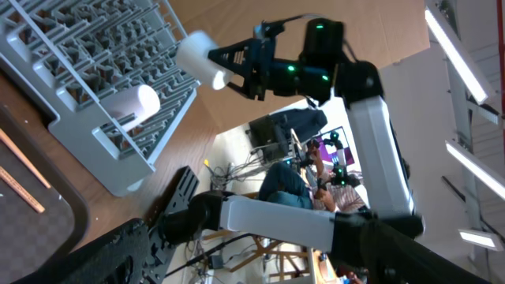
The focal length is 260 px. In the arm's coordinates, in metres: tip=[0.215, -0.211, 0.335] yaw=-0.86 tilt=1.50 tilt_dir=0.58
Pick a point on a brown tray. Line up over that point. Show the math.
Brown tray: pixel (41, 236)
Going straight down, the gripper lands: left of the picture
Gap right in the picture ≈ 0.062 m
Gap up in the picture ≈ 0.142 m
Picture right, in the arm's axes = (cos(yaw), sin(yaw)) = (cos(-0.86), sin(-0.86)) = (0.652, -0.758)
Picture up, in the arm's axes = (-sin(yaw), cos(yaw)) = (0.758, 0.652)
Move = gap right × picture right + gap up × picture up = 0.062 × (0.652, -0.758) + 0.142 × (0.758, 0.652) = (0.148, 0.046) m
Target = tip + move = (0.215, -0.211) + (0.148, 0.046) = (0.363, -0.165) m
Distance to move = √(0.148² + 0.046²) = 0.155 m
Lined up before the move (within 0.02 m)? 0.155 ≥ 0.02, so no
